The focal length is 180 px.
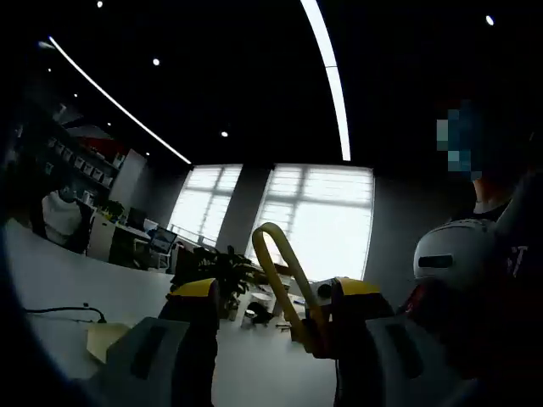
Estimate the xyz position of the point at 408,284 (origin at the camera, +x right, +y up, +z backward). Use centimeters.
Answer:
(167.1, -105.2, -161.7)

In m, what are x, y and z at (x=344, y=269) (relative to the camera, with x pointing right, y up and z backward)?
(0.882, -0.887, -2.101)

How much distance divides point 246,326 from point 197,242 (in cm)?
279.2

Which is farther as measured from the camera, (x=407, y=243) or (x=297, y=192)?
(x=297, y=192)

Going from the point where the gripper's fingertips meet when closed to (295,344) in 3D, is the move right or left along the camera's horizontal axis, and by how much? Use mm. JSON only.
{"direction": "right", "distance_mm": 87}

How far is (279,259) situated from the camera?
2.460 metres

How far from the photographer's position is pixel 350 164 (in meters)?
2.582

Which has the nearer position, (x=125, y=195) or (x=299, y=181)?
(x=299, y=181)

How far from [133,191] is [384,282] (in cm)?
564.7

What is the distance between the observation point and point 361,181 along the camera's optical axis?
8.027 ft

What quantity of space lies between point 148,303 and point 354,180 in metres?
2.727

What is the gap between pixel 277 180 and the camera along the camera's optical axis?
9.767 ft

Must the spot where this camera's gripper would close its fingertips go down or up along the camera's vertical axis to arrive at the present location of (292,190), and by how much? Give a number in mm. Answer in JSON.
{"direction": "up", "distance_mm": 226}

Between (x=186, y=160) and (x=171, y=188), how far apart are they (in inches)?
40.56

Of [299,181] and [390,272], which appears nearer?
[390,272]

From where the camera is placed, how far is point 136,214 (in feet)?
7.851

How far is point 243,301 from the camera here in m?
1.087

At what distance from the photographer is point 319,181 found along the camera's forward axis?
8.848 ft

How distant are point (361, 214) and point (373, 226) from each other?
0.811ft

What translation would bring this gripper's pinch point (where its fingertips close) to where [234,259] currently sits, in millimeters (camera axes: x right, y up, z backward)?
(-220, -258, -766)

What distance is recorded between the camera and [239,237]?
8.995 ft

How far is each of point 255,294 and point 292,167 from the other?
7.480 feet

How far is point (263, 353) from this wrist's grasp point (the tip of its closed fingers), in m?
0.617

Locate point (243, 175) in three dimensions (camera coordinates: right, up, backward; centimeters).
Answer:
(-60.0, 46.9, -321.8)

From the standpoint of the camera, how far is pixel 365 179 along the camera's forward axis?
2.438 meters

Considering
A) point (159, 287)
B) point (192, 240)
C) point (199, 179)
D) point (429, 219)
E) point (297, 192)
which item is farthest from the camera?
point (199, 179)

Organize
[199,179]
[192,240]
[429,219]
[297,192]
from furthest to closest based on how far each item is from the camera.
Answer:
[199,179], [192,240], [297,192], [429,219]
